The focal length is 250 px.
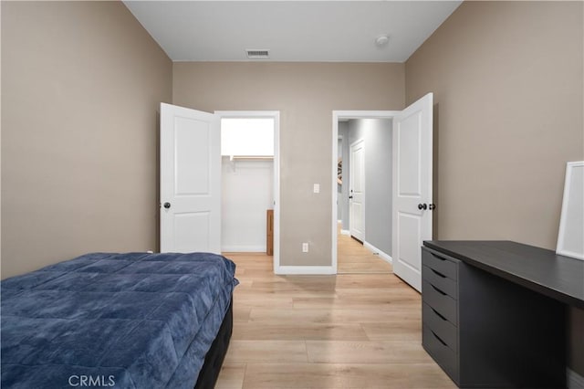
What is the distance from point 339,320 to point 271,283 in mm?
1059

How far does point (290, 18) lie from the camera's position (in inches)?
94.7

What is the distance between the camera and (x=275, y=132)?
325cm

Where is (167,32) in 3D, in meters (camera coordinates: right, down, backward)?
(-1.35, -1.75, -2.65)

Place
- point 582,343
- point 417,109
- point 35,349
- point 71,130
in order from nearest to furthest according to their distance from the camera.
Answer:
point 35,349
point 582,343
point 71,130
point 417,109

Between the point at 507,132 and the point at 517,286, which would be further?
the point at 507,132

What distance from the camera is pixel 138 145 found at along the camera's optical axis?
2494mm

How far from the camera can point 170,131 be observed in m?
2.72

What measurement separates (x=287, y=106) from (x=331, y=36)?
94cm

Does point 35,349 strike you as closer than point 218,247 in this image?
Yes

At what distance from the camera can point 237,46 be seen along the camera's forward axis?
2.87 m

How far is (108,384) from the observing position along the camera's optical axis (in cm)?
59

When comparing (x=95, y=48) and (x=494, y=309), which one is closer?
(x=494, y=309)

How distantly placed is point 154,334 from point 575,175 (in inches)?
82.9

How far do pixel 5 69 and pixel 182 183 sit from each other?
163cm

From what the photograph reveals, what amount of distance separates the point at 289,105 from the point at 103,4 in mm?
1989

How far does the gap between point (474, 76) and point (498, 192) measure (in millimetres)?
1008

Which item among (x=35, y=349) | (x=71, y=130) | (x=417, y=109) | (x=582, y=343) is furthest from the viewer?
(x=417, y=109)

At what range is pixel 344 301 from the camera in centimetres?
243

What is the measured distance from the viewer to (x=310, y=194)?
3.27 metres

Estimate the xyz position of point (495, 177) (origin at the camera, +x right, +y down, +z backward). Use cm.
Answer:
(153, -13, -184)

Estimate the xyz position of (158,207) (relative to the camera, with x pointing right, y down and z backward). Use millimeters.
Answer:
(-1582, 157, -2900)

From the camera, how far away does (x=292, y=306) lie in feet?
7.63
